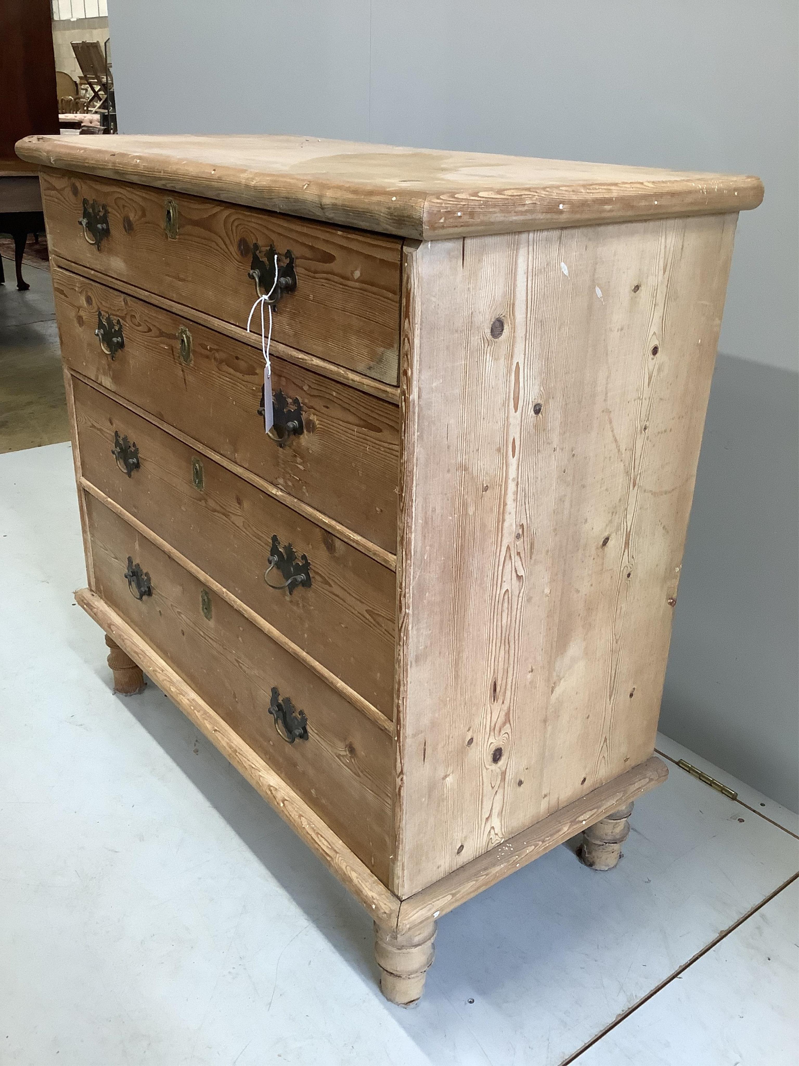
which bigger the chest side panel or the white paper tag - The chest side panel
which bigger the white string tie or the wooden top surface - The wooden top surface
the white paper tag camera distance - 1.64 metres
